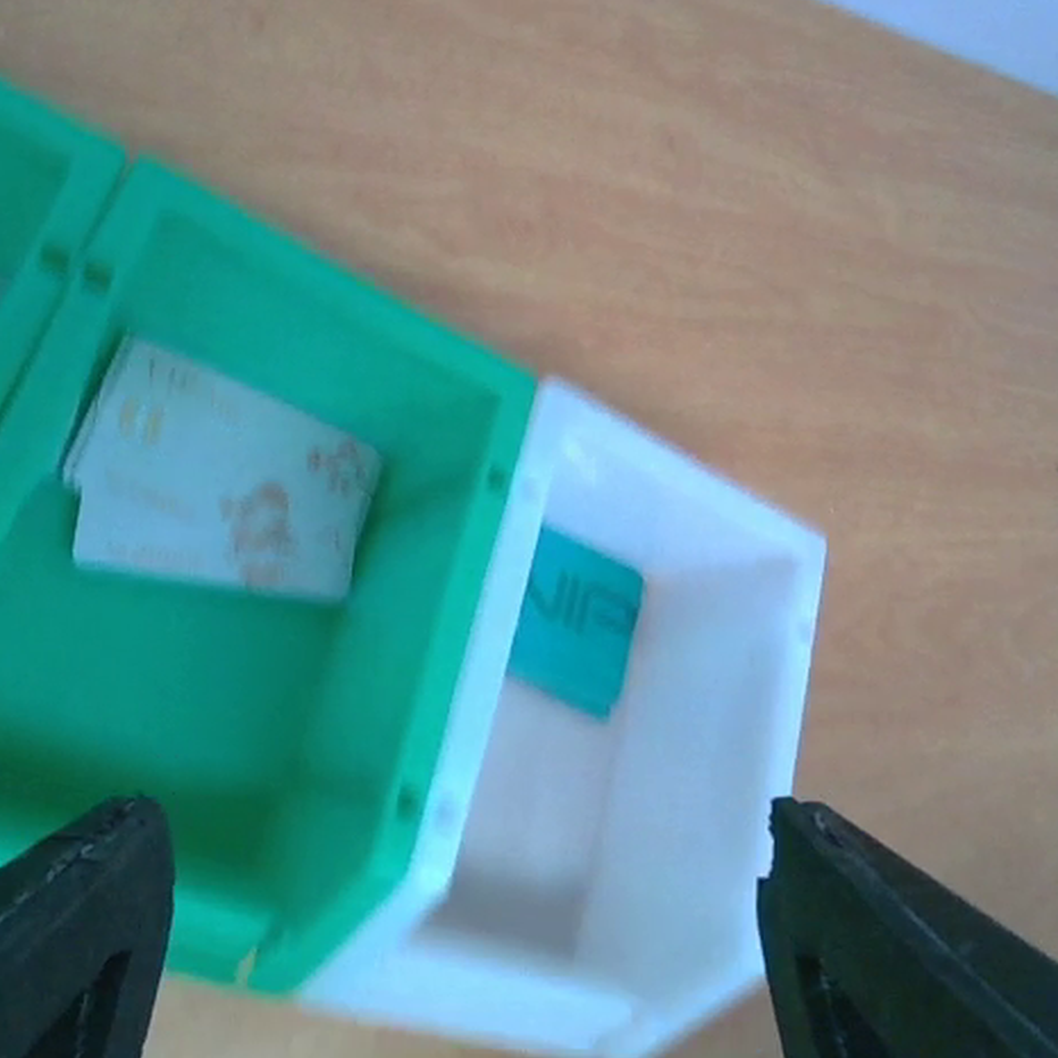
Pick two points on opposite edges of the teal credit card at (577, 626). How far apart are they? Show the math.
True size ≈ 5.6 cm
Edges: (560, 697), (595, 552)
Apparent size = √((595 − 560)² + (697 − 552)²) = 149 px
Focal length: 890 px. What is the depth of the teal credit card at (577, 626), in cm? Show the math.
Distance from the camera = focal length × true size ÷ apparent size = 890 × 5.6 ÷ 149 = 33.4 cm
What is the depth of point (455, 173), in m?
0.355
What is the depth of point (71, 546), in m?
0.259
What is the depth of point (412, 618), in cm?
24.1
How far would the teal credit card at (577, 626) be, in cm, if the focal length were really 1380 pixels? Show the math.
Distance from the camera = focal length × true size ÷ apparent size = 1380 × 5.6 ÷ 149 = 51.9 cm
